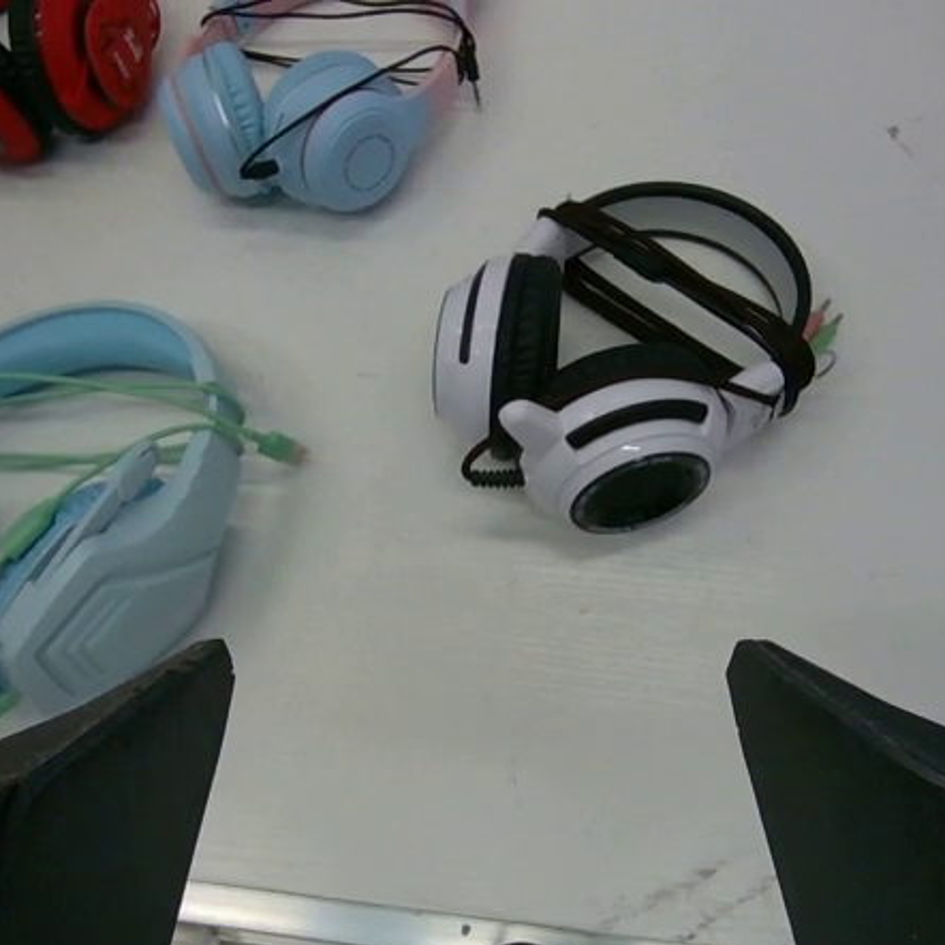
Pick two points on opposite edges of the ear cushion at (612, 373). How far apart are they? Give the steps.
True size ≈ 6.8 cm
Opposite edges: (548, 385), (697, 359)
Apparent size = √((697 − 548)² + (385 − 359)²) = 151 px
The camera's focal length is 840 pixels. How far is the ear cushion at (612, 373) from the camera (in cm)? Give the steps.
Distance = focal length × true size / apparent size = 840 × 6.8 / 151 = 37.8 cm
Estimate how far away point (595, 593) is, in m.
0.421
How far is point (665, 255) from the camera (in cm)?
40.3
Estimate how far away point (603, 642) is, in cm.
41.3
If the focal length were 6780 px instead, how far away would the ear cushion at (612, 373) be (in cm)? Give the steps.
Distance = focal length × true size / apparent size = 6780 × 6.8 / 151 = 305.3 cm
